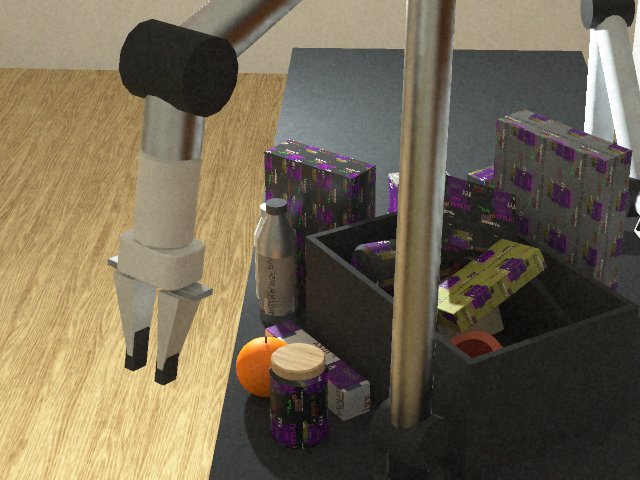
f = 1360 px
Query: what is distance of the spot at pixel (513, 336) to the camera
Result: 193 cm
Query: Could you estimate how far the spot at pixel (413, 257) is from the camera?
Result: 146 cm
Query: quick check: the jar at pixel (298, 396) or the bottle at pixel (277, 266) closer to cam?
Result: the jar
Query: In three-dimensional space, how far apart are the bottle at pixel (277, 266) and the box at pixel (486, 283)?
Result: 34 cm
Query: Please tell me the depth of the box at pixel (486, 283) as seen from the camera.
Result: 174 cm
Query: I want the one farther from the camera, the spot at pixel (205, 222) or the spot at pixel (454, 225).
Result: the spot at pixel (205, 222)
